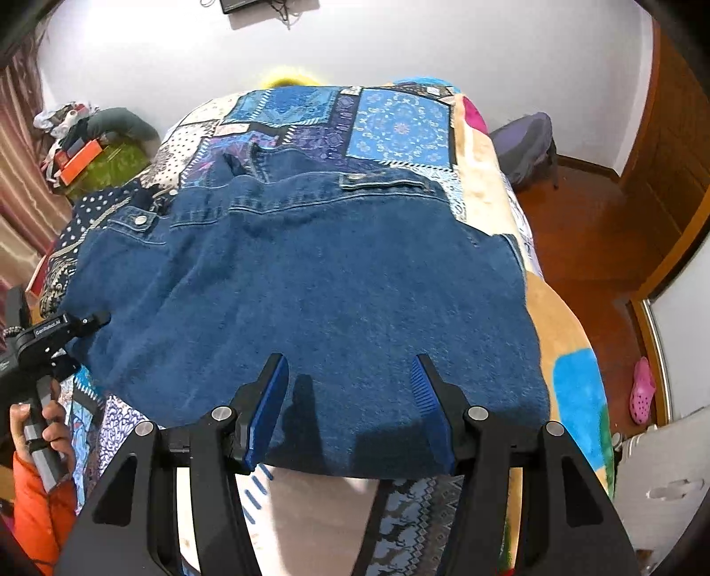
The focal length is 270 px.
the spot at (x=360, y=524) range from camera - 11 centimetres
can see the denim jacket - true
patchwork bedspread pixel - (x=391, y=124)
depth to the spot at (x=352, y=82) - 101 centimetres
